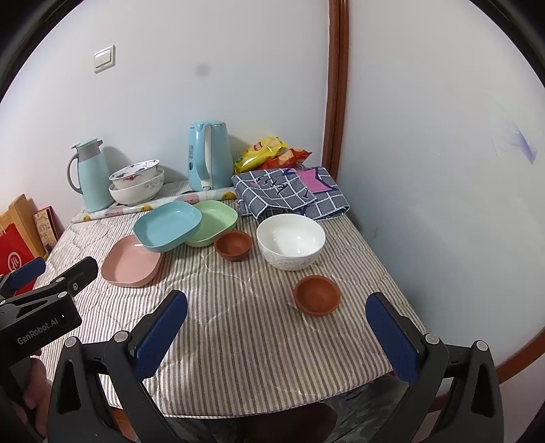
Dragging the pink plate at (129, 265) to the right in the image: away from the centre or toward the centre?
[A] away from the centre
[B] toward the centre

B

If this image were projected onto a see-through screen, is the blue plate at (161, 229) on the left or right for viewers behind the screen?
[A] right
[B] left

A

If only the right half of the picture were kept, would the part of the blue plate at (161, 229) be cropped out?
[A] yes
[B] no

A

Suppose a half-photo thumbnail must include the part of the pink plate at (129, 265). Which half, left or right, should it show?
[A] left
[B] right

A

